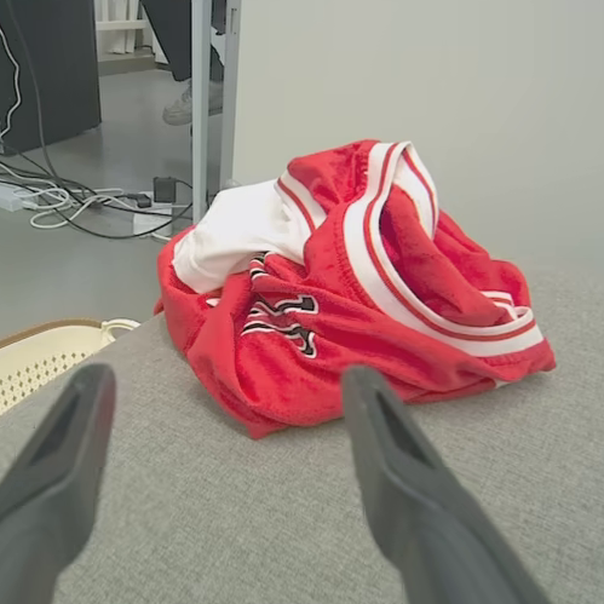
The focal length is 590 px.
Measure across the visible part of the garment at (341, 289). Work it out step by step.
True size ≈ 18.9 cm
Edges: (175, 343), (478, 246)
Apparent size = sqrt((478 - 175)^2 + (343 - 246)^2) = 318 px
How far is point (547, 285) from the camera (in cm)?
39.4
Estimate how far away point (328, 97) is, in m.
0.89
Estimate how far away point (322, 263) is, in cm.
29.7
